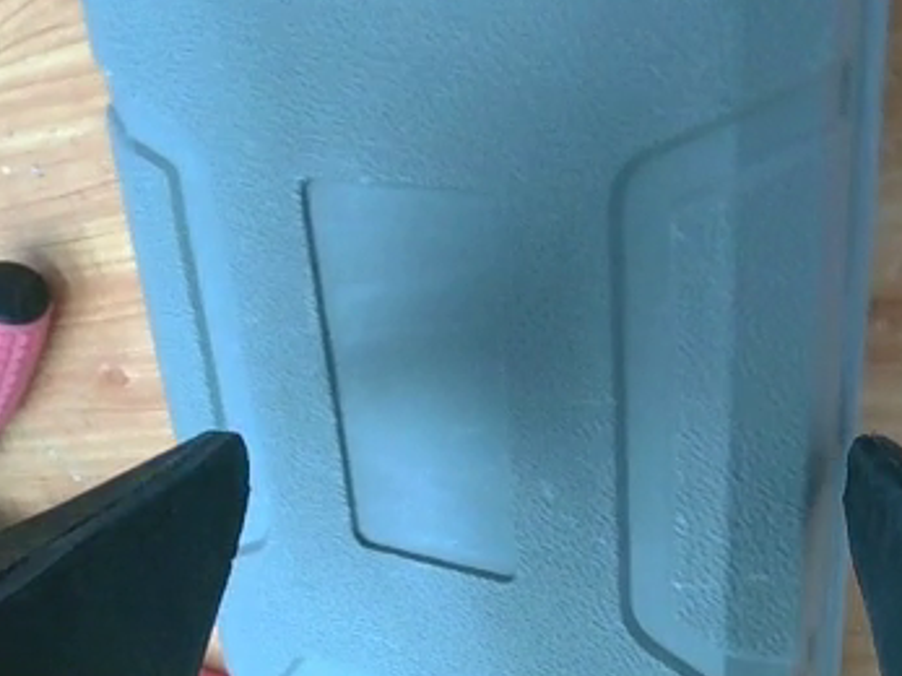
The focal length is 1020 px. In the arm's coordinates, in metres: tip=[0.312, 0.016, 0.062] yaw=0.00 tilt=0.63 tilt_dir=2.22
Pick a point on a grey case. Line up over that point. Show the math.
Grey case: at (484, 11)
Where the gripper would land: (541, 461)
Gap right in the image ~ -0.004 m
Gap up in the image ~ 0.064 m
Image right, in the arm's axes = (cos(yaw), sin(yaw)) = (cos(0.00), sin(0.00)) = (1.000, 0.000)
Image up, in the arm's axes = (-sin(yaw), cos(yaw)) = (0.000, 1.000)
Move = gap right * image right + gap up * image up = -0.004 * (1.000, 0.000) + 0.064 * (0.000, 1.000) = (-0.004, 0.064) m
Target = tip + move = (0.312, 0.016) + (-0.004, 0.064) = (0.308, 0.080) m
Length of the move = sqrt((-0.004)**2 + 0.064**2) = 0.064 m
Lined up before the move (within 0.02 m)? 0.064 >= 0.02, so no
